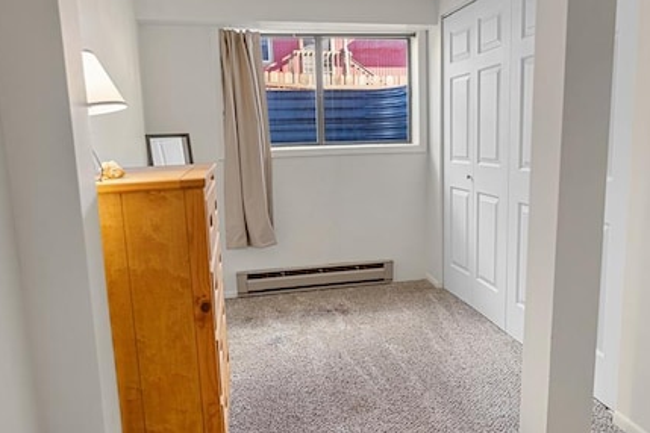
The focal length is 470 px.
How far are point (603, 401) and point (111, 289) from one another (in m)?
2.06

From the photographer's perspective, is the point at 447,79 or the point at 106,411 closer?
the point at 106,411

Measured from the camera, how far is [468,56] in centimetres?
296

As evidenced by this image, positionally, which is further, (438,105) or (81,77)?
(438,105)

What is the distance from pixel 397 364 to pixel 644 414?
111cm

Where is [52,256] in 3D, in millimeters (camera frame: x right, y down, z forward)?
(-688, 100, 1236)

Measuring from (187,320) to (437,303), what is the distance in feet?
7.03

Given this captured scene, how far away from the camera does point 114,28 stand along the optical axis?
246cm

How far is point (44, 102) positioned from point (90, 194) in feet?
0.84

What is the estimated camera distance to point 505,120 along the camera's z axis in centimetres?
262

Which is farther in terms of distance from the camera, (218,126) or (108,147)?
(218,126)

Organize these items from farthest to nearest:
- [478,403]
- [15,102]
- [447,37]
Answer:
1. [447,37]
2. [478,403]
3. [15,102]

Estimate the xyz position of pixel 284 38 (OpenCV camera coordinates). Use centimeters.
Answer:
(-30, -136, 354)

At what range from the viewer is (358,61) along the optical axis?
3650 mm

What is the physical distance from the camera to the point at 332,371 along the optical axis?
7.95ft

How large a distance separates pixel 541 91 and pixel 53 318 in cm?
159

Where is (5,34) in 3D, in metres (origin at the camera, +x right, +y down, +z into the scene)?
(-0.75, -0.43, 1.14)

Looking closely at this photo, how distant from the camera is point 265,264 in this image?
359 cm

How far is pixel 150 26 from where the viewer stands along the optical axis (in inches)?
125

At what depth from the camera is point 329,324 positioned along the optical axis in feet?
9.85

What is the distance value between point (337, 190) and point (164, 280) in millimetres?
2204

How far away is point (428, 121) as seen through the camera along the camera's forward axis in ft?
11.8

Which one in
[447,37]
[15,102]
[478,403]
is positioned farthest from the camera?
[447,37]
